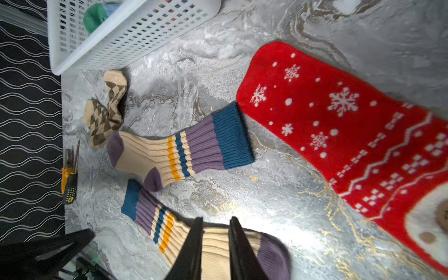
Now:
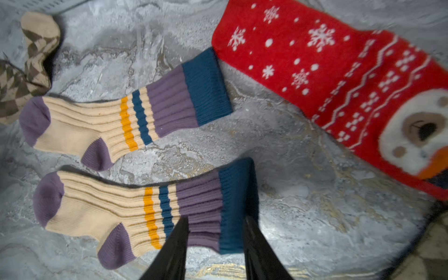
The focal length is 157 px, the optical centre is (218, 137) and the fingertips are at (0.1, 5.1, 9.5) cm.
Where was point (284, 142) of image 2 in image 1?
[302, 196]
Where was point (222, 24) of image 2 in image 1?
[246, 82]
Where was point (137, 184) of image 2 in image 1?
[181, 206]
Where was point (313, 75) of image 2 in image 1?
[332, 140]
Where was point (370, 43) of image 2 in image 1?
[399, 116]
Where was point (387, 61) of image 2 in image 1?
[415, 143]
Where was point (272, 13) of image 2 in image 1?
[292, 72]
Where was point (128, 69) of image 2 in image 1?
[172, 113]
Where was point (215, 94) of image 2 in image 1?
[238, 146]
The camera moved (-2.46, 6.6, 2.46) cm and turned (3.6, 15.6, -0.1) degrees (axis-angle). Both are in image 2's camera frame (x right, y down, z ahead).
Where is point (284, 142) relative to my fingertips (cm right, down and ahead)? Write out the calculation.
Match in image 1: (302, 196)
Lens distortion: small
With the camera's turn undone = (302, 196) rotated by (-3.6, -15.6, 0.1) degrees = (254, 201)
Parallax in y = 201 - 142 = 59 px
Pixels from centre = 201 - 137 = 64 px
Depth = (focal length * move down - pixels from centre * move ahead) / parallax = (157 * 6.6 - 64 * 2.46) / 59 = (1036.2 - 157.44) / 59 = 878.76 / 59 = 14.9 cm
Right of the camera = (x - centre x) * depth / focal length = (284 - 218) * 14.9 / 157 = 6.3 cm
Down from the camera = (y - centre y) * depth / focal length = (142 - 137) * 14.9 / 157 = 0.5 cm
Offset = (right, down, depth) - fingertips = (6.3, 0.5, 14.9) - (0.1, 5.1, 9.5) = (6.2, -4.6, 5.4) cm
Would the fingertips close on that exact spot? no
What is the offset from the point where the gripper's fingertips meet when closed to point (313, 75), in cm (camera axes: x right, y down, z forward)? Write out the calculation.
Match in image 1: (332, 140)
Lens distortion: small
With the camera's turn undone = (332, 140) rotated by (-3.6, -15.6, 0.1) degrees = (277, 149)
Parallax in y = 149 - 75 = 74 px
Pixels from centre = 149 - 137 = 12 px
Depth = (focal length * move down - pixels from centre * move ahead) / parallax = (157 * 6.6 - 12 * 2.46) / 74 = (1036.2 - 29.52) / 74 = 1006.68 / 74 = 13.6 cm
Right of the camera ≈ 8.3 cm
Down from the camera ≈ -5.0 cm
Offset = (right, down, depth) - fingertips = (8.3, -5.0, 13.6) - (0.1, 5.1, 9.5) = (8.2, -10.1, 4.1) cm
Would the fingertips close on that exact spot? no
